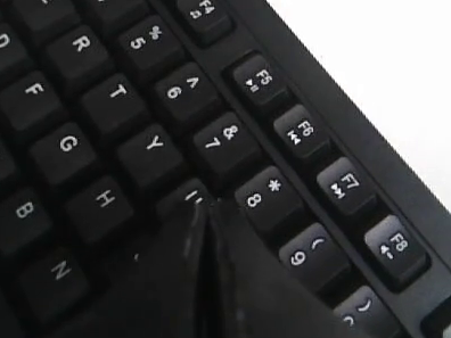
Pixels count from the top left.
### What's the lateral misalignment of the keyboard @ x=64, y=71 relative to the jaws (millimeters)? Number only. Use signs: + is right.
-39

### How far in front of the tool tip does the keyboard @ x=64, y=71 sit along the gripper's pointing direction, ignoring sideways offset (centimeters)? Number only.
5.3

